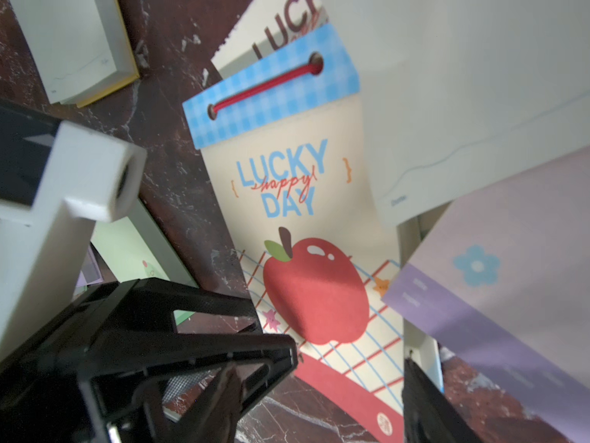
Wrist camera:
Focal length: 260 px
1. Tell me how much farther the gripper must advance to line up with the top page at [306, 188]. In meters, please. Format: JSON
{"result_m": 0.036}
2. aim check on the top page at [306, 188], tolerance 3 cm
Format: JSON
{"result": false}
